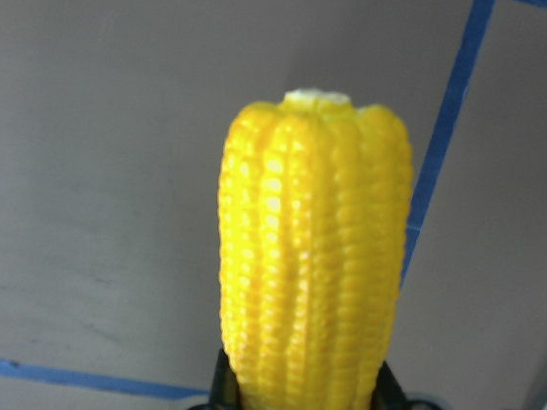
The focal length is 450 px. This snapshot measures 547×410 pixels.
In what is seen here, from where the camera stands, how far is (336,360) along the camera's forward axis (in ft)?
0.376

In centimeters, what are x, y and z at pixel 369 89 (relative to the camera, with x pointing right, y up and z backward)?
(4.1, 4.9, -19.3)

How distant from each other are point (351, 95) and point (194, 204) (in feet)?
0.276

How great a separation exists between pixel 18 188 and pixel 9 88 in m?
0.043

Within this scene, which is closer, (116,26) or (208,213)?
(116,26)

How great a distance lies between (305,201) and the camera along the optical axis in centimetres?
10.1

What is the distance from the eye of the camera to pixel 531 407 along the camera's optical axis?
0.831 ft

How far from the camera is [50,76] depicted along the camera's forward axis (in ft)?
0.597

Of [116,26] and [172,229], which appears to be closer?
[116,26]

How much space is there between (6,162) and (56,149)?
0.023 meters

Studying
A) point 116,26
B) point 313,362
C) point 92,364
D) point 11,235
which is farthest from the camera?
point 92,364

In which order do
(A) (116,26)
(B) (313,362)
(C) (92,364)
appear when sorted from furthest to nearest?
(C) (92,364)
(A) (116,26)
(B) (313,362)

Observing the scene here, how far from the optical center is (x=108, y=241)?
20.7cm

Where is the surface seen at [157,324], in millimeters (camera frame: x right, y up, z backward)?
(-58, -59, -221)

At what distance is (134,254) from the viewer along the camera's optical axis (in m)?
0.210

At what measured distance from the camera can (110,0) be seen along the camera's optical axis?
0.175m

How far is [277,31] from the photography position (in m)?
0.183

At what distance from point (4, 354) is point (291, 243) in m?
0.193

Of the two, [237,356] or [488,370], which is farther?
[488,370]

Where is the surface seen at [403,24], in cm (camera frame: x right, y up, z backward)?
(5.4, 7.4, -18.6)

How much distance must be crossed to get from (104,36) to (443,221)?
6.72 inches

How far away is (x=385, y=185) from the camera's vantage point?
4.15 inches

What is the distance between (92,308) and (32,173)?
0.232ft
